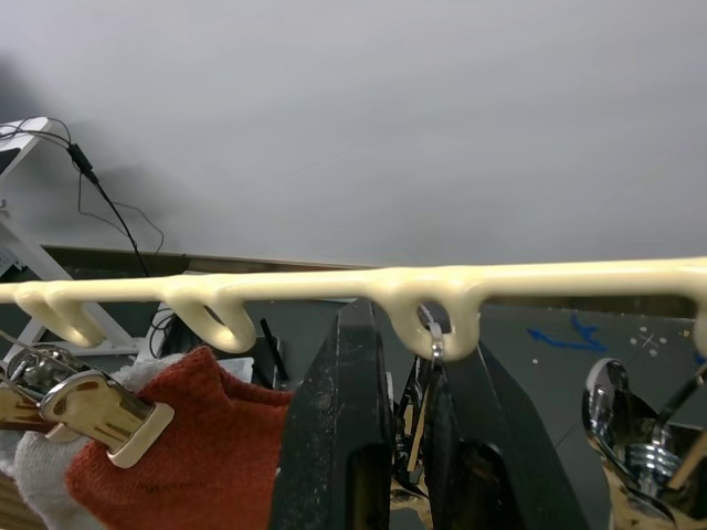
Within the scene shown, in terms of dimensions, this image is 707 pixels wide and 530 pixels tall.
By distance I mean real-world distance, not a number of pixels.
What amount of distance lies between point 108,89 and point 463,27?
2.303 ft

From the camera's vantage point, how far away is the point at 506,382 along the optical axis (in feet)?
0.229

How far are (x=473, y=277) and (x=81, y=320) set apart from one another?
85mm

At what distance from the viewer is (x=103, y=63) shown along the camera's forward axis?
0.834 meters

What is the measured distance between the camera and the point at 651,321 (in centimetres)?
93.3

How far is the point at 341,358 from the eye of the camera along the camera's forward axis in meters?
0.073

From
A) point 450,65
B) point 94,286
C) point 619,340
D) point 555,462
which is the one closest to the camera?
point 555,462

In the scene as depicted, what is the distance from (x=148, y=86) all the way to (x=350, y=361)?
94.3 cm

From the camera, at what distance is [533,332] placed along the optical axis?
96.1 cm

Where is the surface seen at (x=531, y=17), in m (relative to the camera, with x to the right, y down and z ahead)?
(0.254, -0.351, 0.610)

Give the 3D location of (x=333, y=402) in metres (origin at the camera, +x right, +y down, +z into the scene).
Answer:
(-0.003, 0.021, 0.066)

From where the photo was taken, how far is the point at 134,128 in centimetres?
92.6

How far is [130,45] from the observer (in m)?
0.793

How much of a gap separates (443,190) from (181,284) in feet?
2.671

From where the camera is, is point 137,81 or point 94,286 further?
point 137,81

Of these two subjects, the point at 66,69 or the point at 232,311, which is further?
the point at 66,69

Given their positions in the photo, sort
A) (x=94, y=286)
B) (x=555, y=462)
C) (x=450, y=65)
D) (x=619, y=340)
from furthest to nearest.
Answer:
(x=619, y=340)
(x=450, y=65)
(x=94, y=286)
(x=555, y=462)

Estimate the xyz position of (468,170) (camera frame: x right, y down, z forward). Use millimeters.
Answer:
(216, -172, 811)

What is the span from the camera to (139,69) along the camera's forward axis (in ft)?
2.696

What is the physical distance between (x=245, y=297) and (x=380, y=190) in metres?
0.829

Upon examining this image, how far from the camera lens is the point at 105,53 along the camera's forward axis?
32.19 inches

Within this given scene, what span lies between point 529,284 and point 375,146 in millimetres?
782

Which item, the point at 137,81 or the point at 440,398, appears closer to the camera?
the point at 440,398
